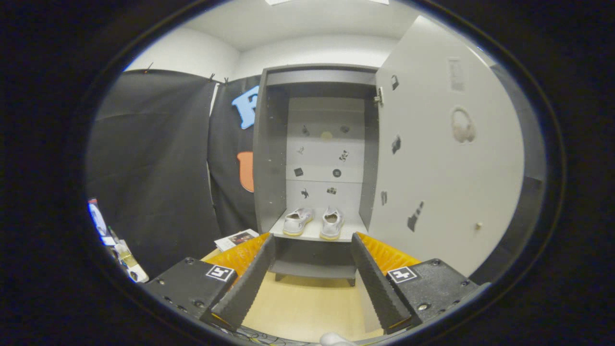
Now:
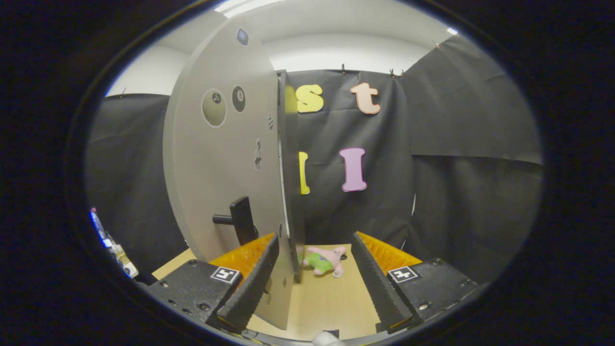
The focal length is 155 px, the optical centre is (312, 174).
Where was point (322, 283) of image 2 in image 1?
hidden
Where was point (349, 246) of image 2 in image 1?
hidden
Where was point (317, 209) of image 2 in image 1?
hidden
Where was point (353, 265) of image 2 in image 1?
hidden
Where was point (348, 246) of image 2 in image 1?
hidden
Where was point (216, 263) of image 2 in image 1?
on the gripper
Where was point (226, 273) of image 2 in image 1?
on the gripper
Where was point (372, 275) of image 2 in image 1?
on the gripper
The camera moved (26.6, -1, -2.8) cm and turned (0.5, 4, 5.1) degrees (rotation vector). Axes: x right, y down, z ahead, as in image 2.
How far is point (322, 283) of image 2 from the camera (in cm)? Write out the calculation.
Match in image 1: hidden, so can't triangulate
Depth by eye ≈ 53.3 cm
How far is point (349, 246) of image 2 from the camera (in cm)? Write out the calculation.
Match in image 1: hidden, so can't triangulate
Depth by eye ≈ 87.6 cm
